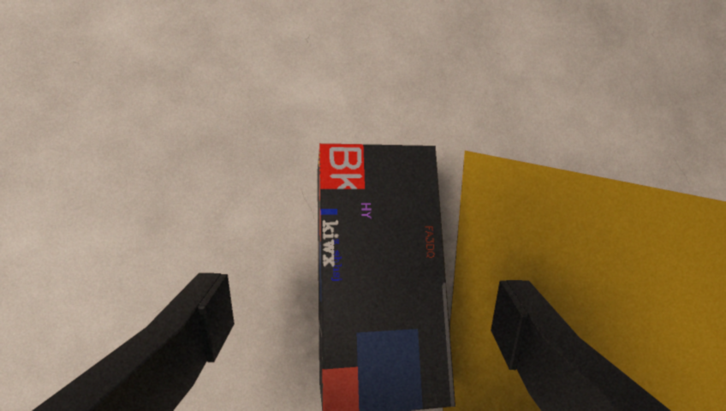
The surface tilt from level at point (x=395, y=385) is 0°.
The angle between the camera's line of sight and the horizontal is 76°.
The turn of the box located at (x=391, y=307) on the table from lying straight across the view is 88°.
